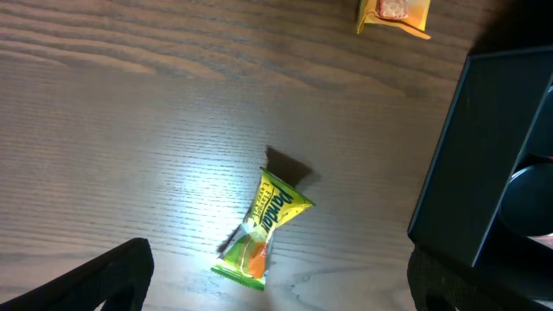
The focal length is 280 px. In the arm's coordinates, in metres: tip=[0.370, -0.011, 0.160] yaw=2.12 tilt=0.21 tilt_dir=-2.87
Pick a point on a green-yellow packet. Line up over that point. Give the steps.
Green-yellow packet: at (263, 229)
Where the gripper would land: (267, 146)
Gap right in the image ~ -0.004 m
Gap up in the image ~ -0.068 m
Image right, in the arm's axes = (cos(yaw), sin(yaw)) = (cos(2.12), sin(2.12)) = (-0.522, 0.853)
Image up, in the arm's axes = (-sin(yaw), cos(yaw)) = (-0.853, -0.522)
Move = gap right * image right + gap up * image up = -0.004 * (-0.522, 0.853) + (-0.068) * (-0.853, -0.522) = (0.060, 0.032) m
New position = tip + move = (0.370, -0.011) + (0.060, 0.032) = (0.430, 0.021) m
Distance to move = sqrt(0.060**2 + 0.032**2) = 0.068 m
Already lined up (within 0.02 m)? 0.068 >= 0.02, so no
